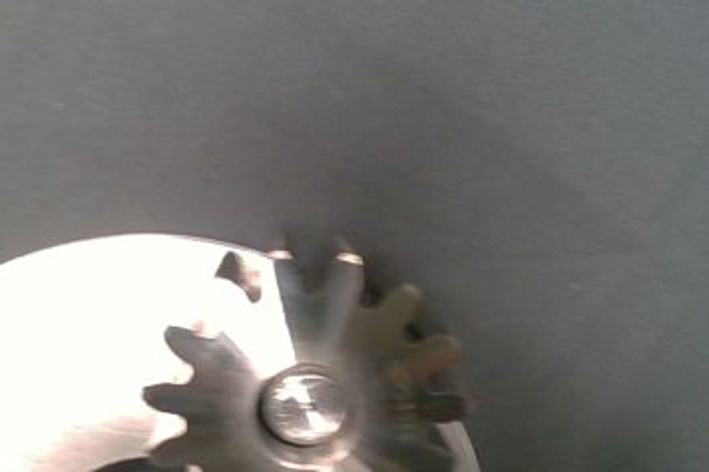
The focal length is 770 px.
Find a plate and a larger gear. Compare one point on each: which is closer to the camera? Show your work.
Plate: at (6, 367), depth ≈ 14.3 cm
Larger gear: at (303, 407), depth ≈ 11.5 cm
Depths: 11.5 < 14.3
Closer: larger gear
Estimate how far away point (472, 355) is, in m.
0.154
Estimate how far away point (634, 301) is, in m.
0.153
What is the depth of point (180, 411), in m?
0.113
